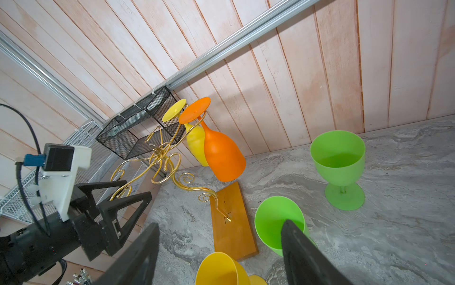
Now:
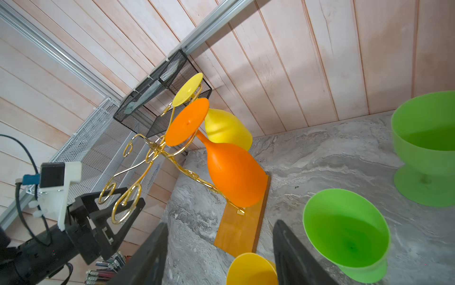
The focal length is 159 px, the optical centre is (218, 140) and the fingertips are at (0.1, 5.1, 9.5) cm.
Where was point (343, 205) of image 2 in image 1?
[283, 209]
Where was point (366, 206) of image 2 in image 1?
[295, 208]
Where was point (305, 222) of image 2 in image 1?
[257, 226]
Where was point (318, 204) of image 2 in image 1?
[266, 210]
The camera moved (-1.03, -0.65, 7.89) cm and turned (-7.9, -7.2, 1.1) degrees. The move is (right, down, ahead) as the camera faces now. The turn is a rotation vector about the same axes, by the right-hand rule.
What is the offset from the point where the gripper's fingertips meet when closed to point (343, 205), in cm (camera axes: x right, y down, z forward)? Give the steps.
In image 1: (283, 209)
Lens distortion: small
With the camera's turn undone = (283, 209) rotated by (7.9, 7.2, -1.1) degrees = (305, 186)
Parallax in x = 305 - 343 = -38 px
Pixels from centre = 305 - 218 = 87 px
Depth = (focal length * move right - pixels from centre * move ahead) / parallax = (159 * (-1.03) - 87 * 7.89) / (-38) = (-163.77 - 686.43) / (-38) = -850.2 / (-38) = 22.4 cm
Right of the camera: about 17.8 cm
Down from the camera: about 8.5 cm
From the fingertips = (right, down, depth) - fingertips = (17.8, 8.5, 22.4) - (0.1, 5.1, 9.5) = (17.7, 3.4, 12.9) cm
Between the fingers? no
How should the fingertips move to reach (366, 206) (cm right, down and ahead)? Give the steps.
In image 1: (295, 208)
Lens distortion: small
With the camera's turn undone = (295, 208) rotated by (7.9, 7.2, -1.1) degrees = (318, 185)
Parallax in x = 318 - 366 = -48 px
Pixels from centre = 318 - 218 = 100 px
Depth = (focal length * move right - pixels from centre * move ahead) / parallax = (159 * (-1.03) - 100 * 7.89) / (-48) = (-163.77 - 789) / (-48) = -952.77 / (-48) = 19.8 cm
Right of the camera: about 18.6 cm
Down from the camera: about 7.7 cm
From the fingertips = (right, down, depth) - fingertips = (18.6, 7.7, 19.8) - (0.1, 5.1, 9.5) = (18.5, 2.6, 10.3) cm
Between the fingers? no
